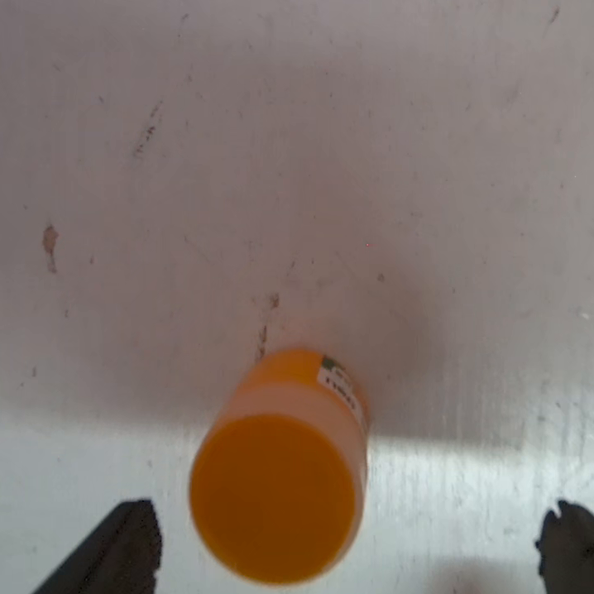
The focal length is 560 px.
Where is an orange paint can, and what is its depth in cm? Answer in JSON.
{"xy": [279, 467], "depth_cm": 10.4}
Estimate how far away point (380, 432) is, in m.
0.14
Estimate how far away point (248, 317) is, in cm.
13.4
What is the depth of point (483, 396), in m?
0.13
